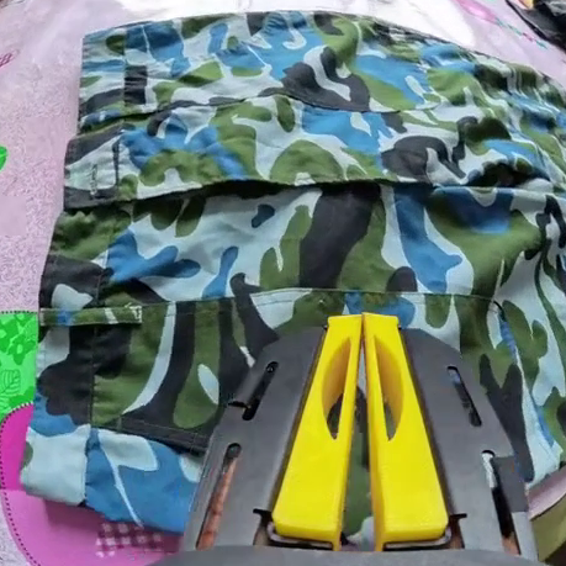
When you look at this photo, can you tell me which of the two, the spot at (x=549, y=306) or the spot at (x=562, y=43), is positioned farther away from the camera that took it?
spot at (x=562, y=43)
Which one's further back, the spot at (x=152, y=381) or the spot at (x=553, y=274)?
spot at (x=553, y=274)
From the camera's point of view, is the spot at (x=189, y=427) or the spot at (x=69, y=106) farther away?
spot at (x=69, y=106)
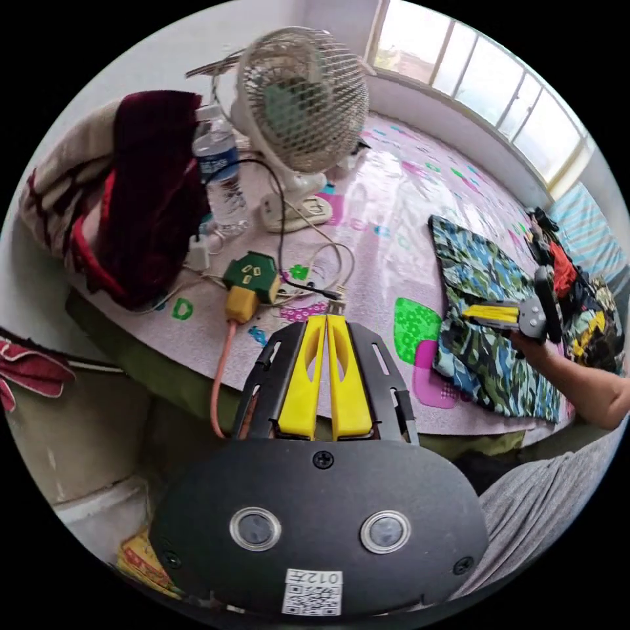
When you look at this photo, can you tell me which of the two, the spot at (x=186, y=256) or the spot at (x=359, y=396), is positioned farther away from the camera that took it?
spot at (x=186, y=256)
Which one's further back, the spot at (x=390, y=263) or the spot at (x=222, y=179)?
spot at (x=390, y=263)
